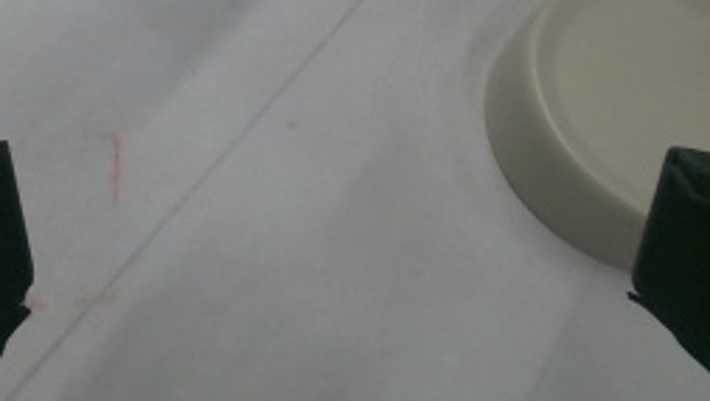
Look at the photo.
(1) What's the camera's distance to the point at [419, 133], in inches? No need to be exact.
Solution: around 6 inches
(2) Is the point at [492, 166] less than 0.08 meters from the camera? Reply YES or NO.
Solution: NO
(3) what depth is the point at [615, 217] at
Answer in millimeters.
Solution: around 146 millimeters
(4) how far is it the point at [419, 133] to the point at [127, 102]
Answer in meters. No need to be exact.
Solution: around 0.08 meters
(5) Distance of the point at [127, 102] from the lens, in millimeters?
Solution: around 151 millimeters
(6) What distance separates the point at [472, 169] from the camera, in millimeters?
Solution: around 161 millimeters
